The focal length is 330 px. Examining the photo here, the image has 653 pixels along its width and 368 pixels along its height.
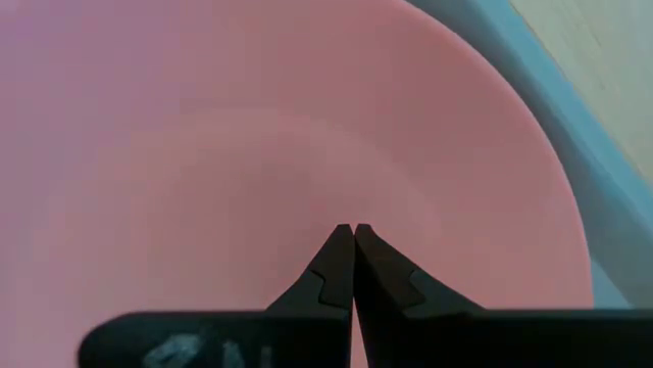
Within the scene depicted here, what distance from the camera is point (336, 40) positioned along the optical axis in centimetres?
11.9

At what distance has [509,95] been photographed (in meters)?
0.122

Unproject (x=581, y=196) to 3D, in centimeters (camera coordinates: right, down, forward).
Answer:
(10.7, 0.5, 13.7)

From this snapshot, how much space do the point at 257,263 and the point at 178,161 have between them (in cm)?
5.1

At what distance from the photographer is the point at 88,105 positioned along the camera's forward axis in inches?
4.64

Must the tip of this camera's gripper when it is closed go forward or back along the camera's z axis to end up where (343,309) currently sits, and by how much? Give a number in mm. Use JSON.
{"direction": "back", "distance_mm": 53}

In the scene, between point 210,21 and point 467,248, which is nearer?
point 210,21

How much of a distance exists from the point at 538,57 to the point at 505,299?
9.8cm

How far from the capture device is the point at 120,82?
11.8 centimetres

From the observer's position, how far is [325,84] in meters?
0.125

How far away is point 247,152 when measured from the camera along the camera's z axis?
0.131 metres

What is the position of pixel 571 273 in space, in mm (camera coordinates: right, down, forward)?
(98, 35, 130)

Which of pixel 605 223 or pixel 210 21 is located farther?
pixel 605 223

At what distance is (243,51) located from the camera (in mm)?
120

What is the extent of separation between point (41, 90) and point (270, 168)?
8.2cm

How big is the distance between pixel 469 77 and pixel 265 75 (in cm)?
7.6

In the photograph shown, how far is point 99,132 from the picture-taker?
121 millimetres

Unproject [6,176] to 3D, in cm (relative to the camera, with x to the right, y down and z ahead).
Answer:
(-11.2, -0.3, 11.4)

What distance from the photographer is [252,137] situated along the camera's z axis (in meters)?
0.130

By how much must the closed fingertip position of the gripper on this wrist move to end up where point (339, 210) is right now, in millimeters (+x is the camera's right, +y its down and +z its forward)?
(-5, -8, 25)

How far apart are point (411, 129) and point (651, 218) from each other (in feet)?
0.366

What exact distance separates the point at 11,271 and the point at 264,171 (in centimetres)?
9.7

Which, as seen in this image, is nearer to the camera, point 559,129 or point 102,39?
point 102,39

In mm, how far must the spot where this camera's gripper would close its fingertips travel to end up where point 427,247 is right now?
41

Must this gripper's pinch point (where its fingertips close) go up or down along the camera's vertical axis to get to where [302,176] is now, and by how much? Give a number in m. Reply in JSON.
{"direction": "up", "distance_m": 0.022}
